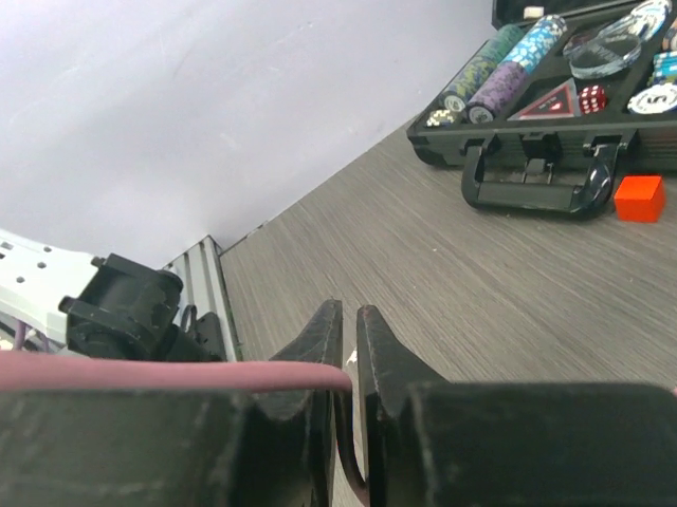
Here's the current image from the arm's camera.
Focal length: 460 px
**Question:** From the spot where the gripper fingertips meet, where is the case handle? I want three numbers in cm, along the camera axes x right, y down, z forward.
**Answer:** 17.5, -6.5, 20.8

